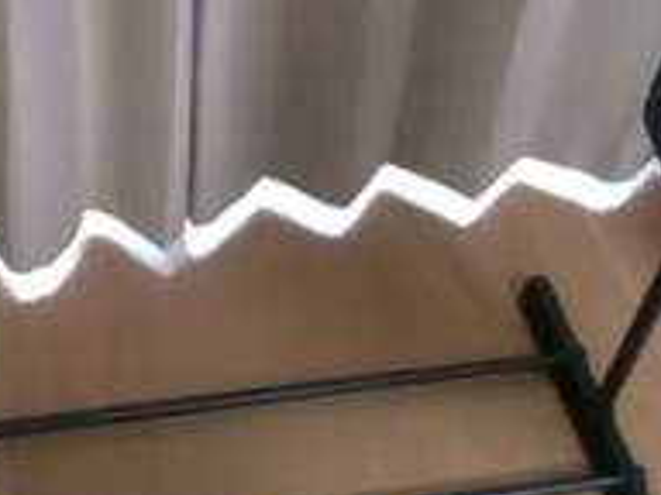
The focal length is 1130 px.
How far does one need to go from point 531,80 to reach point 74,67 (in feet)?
1.997

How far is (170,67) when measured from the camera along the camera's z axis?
1247 millimetres

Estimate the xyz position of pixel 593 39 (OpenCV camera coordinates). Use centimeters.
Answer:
(33.7, -27.4, 150.1)

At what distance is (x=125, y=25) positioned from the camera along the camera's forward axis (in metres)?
1.228

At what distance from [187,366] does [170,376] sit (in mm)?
27

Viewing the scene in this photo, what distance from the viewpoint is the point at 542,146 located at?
166.1 cm

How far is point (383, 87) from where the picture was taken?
144.4 centimetres

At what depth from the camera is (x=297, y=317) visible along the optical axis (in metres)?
1.476

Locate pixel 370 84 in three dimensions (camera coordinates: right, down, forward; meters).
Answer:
(0.047, -0.206, 1.412)

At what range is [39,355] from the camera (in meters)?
1.385

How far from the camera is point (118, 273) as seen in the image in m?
1.483

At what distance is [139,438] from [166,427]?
0.115ft

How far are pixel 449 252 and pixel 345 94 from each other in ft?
0.966

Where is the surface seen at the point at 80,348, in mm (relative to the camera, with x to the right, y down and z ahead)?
(-314, 127, 1401)

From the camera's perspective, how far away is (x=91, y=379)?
137.4cm

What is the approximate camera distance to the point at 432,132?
1548mm
